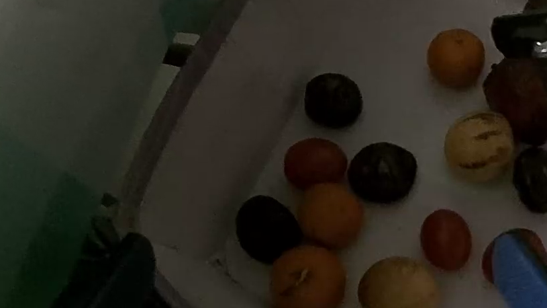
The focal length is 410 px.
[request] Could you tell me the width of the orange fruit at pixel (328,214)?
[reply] 39 millimetres
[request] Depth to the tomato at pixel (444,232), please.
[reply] 234 millimetres
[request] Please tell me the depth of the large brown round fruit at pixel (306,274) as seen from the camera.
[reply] 220 millimetres
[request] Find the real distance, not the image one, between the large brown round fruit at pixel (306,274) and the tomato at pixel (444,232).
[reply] 85 millimetres
